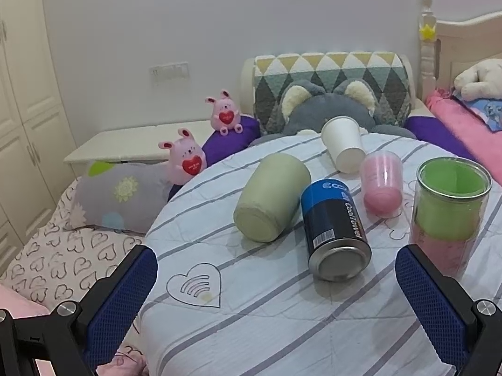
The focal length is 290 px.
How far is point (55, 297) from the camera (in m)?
0.712
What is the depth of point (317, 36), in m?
1.215
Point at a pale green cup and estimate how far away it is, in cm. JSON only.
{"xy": [272, 203], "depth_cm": 32.8}
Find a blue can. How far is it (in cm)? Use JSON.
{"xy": [333, 237], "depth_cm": 26.0}
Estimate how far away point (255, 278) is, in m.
0.293
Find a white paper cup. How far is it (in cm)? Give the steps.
Pixel: (343, 144)
Edge pixels: (329, 153), (361, 137)
Size in the image = √((361 − 329)² + (153 − 137)²) = 36 px
Physical size ≈ 5.9 cm
Distance from the camera = focal length × physical size / size in the image = 290 × 5.9 / 36 = 47.5 cm
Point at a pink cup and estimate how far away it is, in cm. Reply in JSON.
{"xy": [382, 184], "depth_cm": 34.4}
